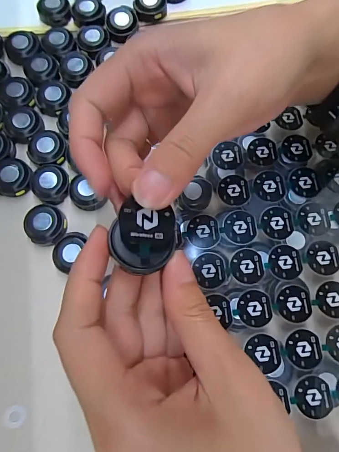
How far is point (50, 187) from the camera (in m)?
0.244
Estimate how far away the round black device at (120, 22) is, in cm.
28.8
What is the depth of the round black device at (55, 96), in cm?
26.9
